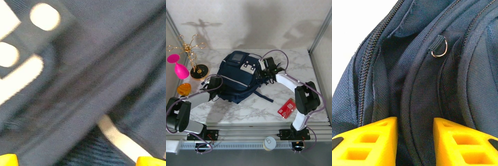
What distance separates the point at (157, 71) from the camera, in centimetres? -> 15.3 centimeters.
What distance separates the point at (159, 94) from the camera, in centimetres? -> 14.6 centimeters.
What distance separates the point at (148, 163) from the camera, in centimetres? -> 8.0 centimeters.
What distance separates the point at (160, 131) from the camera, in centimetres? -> 13.7 centimeters.
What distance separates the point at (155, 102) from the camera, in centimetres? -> 14.4 centimeters.
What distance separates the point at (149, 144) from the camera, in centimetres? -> 13.1 centimeters.
